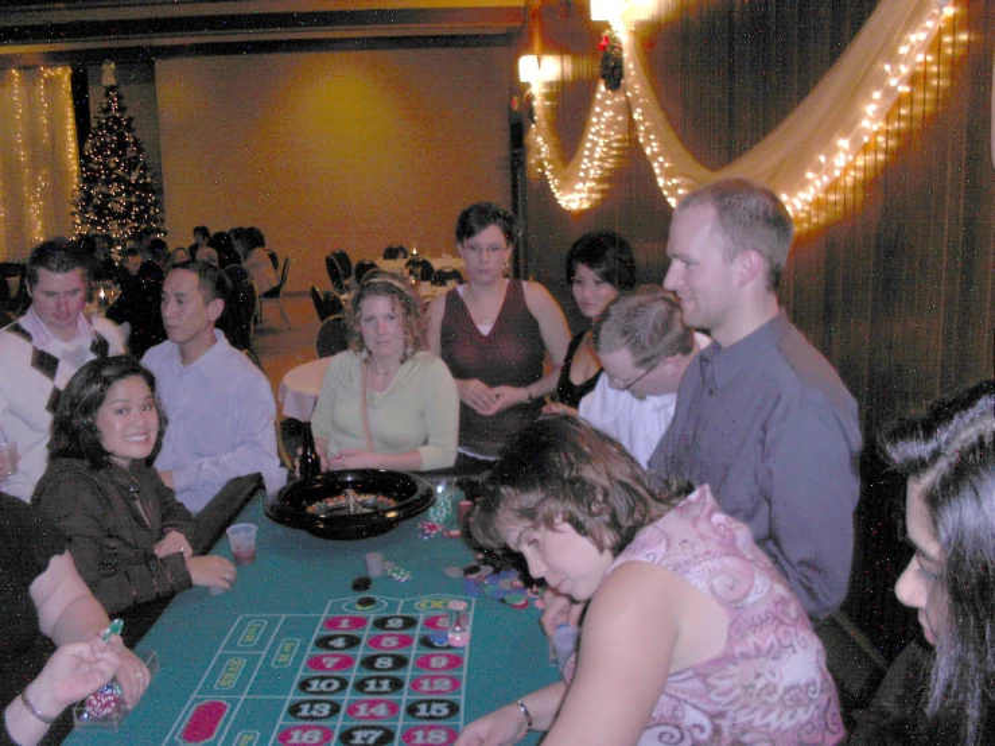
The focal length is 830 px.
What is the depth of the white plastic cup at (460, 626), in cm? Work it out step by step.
Opposite edges: (459, 600), (458, 647)
Real size ≈ 9.6 cm
Size in pixels = √((459 - 458)² + (647 - 600)²) = 47 px
Depth = focal length · real size / size in pixels = 830 · 9.6 / 47 = 169.5 cm
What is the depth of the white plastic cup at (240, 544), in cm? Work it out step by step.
Opposite edges: (242, 522), (242, 565)
Real size ≈ 10.5 cm
Size in pixels = 565 - 522 = 43 px
Depth = focal length · real size / size in pixels = 830 · 10.5 / 43 = 202.7 cm
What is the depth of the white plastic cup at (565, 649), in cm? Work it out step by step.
Opposite edges: (568, 624), (561, 674)
Real size ≈ 8.8 cm
Size in pixels = √((568 - 561)² + (674 - 624)²) = 50 px
Depth = focal length · real size / size in pixels = 830 · 8.8 / 50 = 146.1 cm
